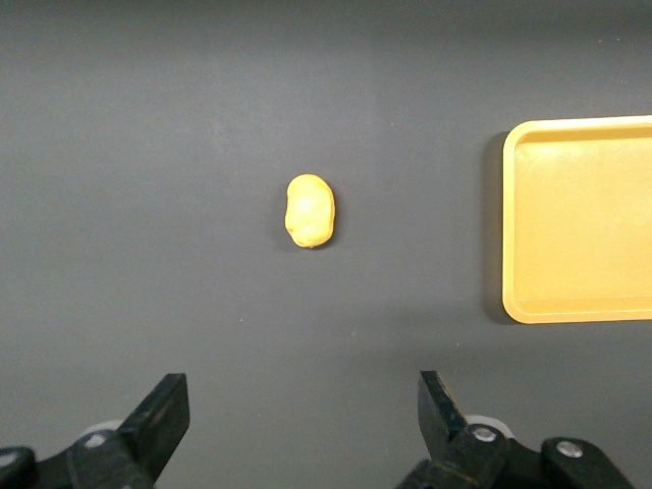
1. How far is the potato at pixel (309, 211) from where the picture was taken?
a) 499 mm b) 2677 mm c) 1529 mm d) 873 mm
a)
2. Is the tray at pixel (581, 219) in excess of 900 mm from the lens?
a) Yes b) No
b)
3. What distance separates the spot at pixel (293, 307) from the camera?
a) 555 mm b) 933 mm
a)
4. The potato at pixel (309, 211) is how far from the tray at pixel (581, 219)?
a) 1370 mm b) 2648 mm c) 709 mm d) 367 mm
d)
5. How far is it from the spot at pixel (632, 408) over to the spot at pixel (313, 285)?
a) 245 mm b) 486 mm c) 685 mm d) 345 mm
b)
6. At what distance from the camera does the spot at pixel (625, 159) appear?
a) 1387 mm b) 519 mm c) 848 mm d) 318 mm
b)
7. What is the Euclidean distance between the spot at pixel (338, 359) and the spot at pixel (123, 145)?
a) 806 mm b) 420 mm c) 1549 mm d) 219 mm
b)
